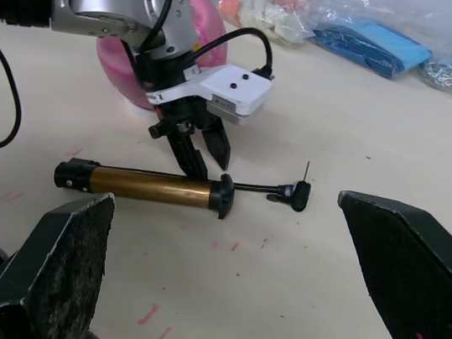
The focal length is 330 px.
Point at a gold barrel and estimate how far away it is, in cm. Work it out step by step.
Location: (129, 184)
Endpoints: (89, 178), (209, 194)
Size in pixels = √((209 - 89)² + (194 - 178)²) = 121 px
True size ≈ 12.4 cm
Distance = focal length × true size / size in pixels = 330 × 12.4 / 121 = 33.8 cm
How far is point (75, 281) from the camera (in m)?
0.071
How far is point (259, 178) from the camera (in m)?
0.377
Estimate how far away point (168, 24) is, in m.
0.271
